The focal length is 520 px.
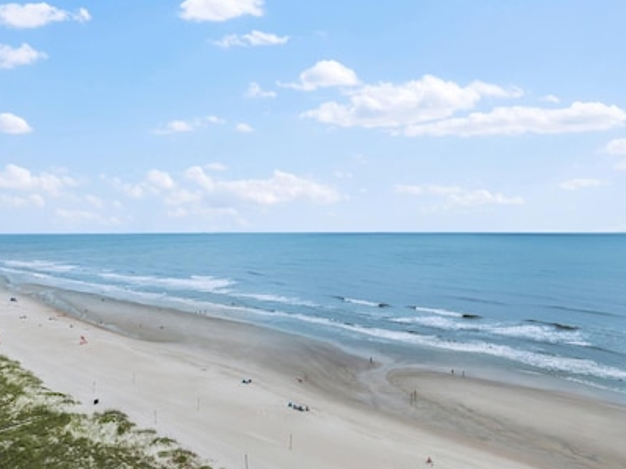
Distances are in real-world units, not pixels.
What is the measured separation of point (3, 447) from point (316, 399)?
394 inches

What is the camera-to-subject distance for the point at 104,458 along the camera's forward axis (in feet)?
35.8

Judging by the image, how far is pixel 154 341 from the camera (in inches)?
993

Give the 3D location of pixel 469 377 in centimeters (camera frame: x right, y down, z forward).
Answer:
(619, 572, 2187)

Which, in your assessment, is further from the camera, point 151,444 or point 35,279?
point 35,279

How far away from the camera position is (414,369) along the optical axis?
2262 centimetres

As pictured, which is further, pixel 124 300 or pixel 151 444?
pixel 124 300

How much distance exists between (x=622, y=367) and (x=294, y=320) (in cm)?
1638

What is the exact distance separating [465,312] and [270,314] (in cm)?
1336

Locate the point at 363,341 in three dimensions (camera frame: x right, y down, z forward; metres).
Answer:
(2.45, 5.44, 27.16)

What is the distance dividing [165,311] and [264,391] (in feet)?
56.4

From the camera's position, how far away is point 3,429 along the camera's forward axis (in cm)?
1168

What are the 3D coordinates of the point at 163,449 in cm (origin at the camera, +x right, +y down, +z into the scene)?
(-350, 501, 1192)

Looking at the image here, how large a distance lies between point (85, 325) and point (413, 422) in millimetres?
19016

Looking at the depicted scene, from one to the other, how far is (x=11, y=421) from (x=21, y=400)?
1.57m

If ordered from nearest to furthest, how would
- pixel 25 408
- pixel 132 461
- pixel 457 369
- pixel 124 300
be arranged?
pixel 132 461 → pixel 25 408 → pixel 457 369 → pixel 124 300

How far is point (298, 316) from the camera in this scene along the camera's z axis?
3358 cm

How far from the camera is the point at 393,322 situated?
1281 inches

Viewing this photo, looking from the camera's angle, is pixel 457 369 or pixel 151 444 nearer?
pixel 151 444

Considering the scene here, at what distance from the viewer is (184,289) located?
4552 centimetres

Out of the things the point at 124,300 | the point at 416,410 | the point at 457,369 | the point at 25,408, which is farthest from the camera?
the point at 124,300

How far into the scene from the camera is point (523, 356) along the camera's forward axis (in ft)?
83.4

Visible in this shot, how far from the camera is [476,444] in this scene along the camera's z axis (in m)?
15.5
